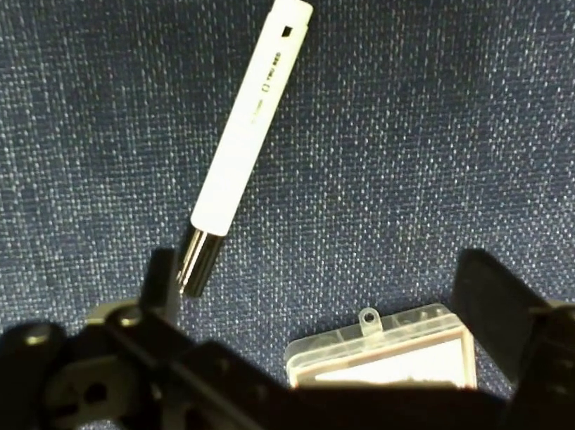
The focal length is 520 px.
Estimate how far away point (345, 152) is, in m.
0.241
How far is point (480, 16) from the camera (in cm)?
22.7
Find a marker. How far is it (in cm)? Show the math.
Pixel: (283, 32)
Endpoints: (220, 138), (258, 153)
Apparent size = √((258 - 220)² + (153 - 138)²) = 41 px
Real size ≈ 1.8 cm
Distance = focal length · real size / apparent size = 520 · 1.8 / 41 = 22.8 cm
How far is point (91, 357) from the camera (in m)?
0.111
